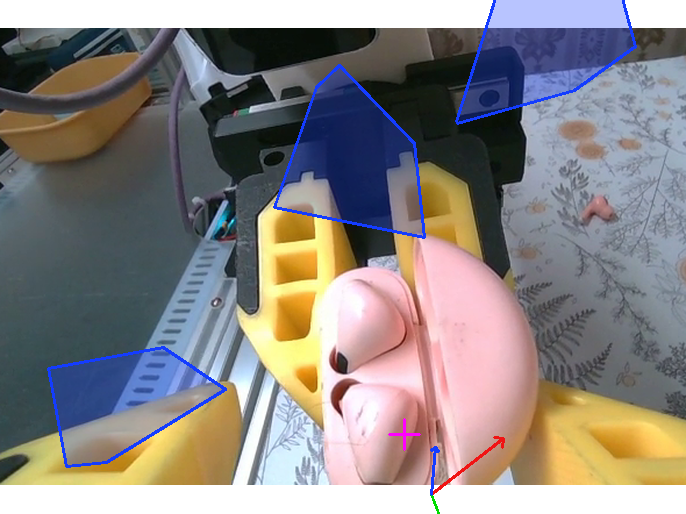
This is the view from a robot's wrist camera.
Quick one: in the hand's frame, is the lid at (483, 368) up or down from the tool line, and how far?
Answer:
Up: 2.2 centimeters
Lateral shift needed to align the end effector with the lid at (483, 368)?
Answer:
Right: 1.7 centimeters
